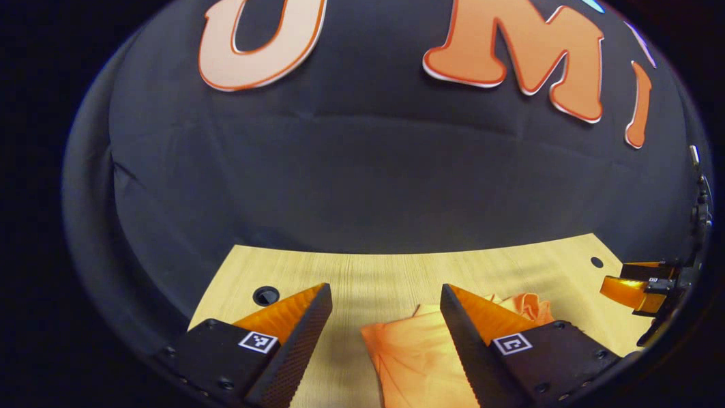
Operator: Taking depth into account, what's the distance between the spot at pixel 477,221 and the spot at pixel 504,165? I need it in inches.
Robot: 5.7 inches
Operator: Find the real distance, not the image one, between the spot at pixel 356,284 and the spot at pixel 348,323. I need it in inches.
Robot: 3.7 inches
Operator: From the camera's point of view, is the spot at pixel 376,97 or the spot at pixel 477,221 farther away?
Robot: the spot at pixel 477,221
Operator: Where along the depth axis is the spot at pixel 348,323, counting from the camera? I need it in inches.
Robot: 12.2 inches
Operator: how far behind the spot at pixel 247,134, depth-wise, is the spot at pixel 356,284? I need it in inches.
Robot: 3.1 inches
